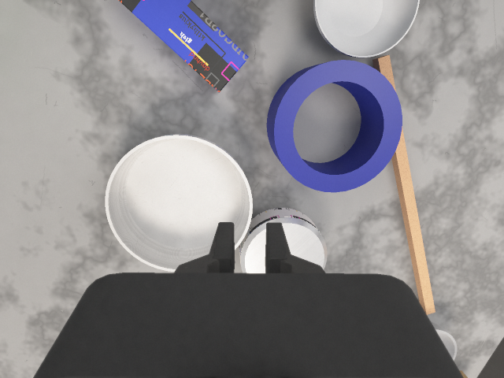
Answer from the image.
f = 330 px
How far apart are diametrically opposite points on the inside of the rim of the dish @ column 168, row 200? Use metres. approx. 0.122 m
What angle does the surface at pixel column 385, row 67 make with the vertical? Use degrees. approx. 90°
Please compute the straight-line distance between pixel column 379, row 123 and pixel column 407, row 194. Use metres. approx. 0.094 m
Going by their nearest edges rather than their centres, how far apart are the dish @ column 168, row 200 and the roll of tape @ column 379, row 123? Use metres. approx. 0.033 m
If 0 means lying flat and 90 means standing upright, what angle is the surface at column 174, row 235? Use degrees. approx. 0°
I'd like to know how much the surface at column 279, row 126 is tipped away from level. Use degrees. approx. 0°
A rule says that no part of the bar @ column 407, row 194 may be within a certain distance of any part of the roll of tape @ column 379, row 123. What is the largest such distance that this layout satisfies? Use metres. approx. 0.005 m
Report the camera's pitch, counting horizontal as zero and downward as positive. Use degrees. approx. 73°
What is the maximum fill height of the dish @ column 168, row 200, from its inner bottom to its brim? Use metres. approx. 0.031 m
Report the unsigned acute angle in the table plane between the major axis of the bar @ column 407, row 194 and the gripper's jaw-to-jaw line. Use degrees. approx. 72°
